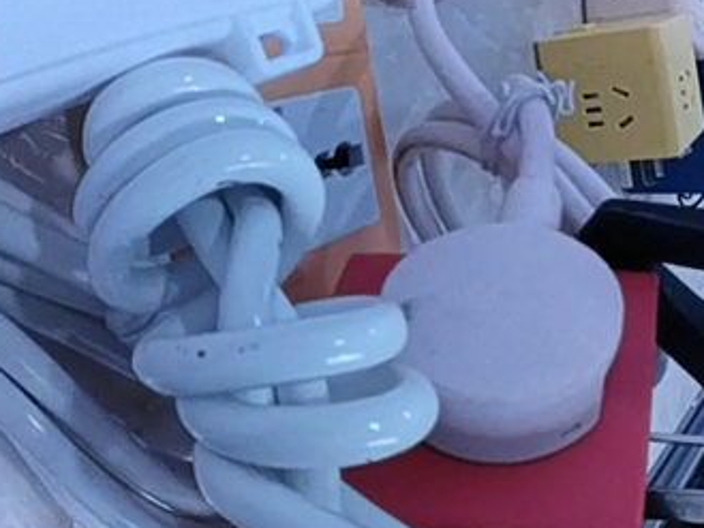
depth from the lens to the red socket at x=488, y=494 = 100 mm
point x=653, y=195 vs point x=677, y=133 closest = point x=677, y=133
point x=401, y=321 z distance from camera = 86 mm
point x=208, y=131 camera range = 92 mm
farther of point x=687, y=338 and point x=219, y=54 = point x=687, y=338
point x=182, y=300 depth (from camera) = 98 mm
